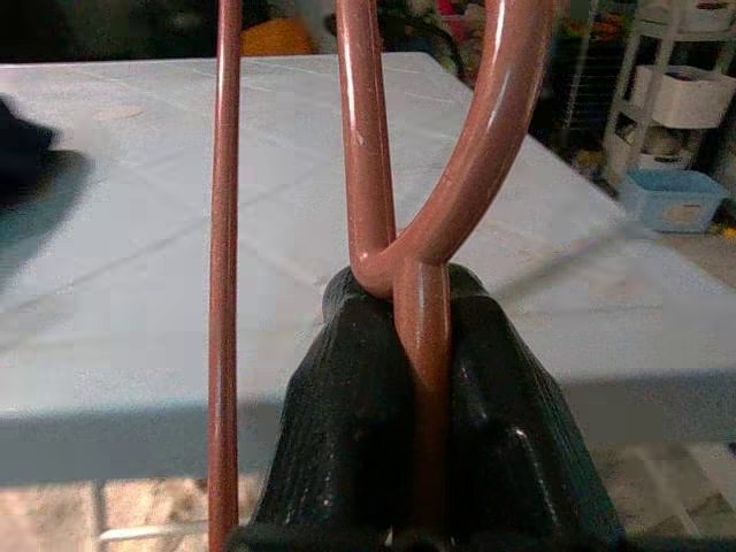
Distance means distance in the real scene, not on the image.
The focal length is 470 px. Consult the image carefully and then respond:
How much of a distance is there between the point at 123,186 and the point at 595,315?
0.286 metres

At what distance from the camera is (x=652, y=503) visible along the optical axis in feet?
2.824

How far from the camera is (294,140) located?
389 mm

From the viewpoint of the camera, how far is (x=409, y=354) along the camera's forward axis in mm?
64

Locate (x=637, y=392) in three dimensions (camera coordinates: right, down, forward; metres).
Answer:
(0.095, 0.043, 0.166)

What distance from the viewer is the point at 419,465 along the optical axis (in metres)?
0.062

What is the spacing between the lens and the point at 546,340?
0.179m

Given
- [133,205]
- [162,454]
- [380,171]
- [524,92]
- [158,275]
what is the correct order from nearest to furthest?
[524,92], [380,171], [162,454], [158,275], [133,205]

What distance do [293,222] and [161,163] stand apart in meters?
0.144

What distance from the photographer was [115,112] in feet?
1.549

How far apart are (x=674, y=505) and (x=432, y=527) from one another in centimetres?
104.7

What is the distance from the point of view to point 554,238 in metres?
0.249

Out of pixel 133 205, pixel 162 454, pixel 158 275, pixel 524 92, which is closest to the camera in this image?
pixel 524 92

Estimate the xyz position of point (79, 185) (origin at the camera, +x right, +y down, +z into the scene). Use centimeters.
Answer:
(-18.9, -5.6, 30.6)

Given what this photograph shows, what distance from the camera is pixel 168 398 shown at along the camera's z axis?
0.148 meters

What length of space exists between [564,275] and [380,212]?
16.2 cm

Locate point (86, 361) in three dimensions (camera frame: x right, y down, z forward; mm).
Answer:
(-99, 32, 165)

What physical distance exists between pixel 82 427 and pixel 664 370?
0.643 ft

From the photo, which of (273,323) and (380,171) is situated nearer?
(380,171)

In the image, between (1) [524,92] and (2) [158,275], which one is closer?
(1) [524,92]

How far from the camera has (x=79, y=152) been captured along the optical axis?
1.188 feet

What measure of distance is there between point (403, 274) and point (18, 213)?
0.294 meters

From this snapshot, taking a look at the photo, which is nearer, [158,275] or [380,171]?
[380,171]
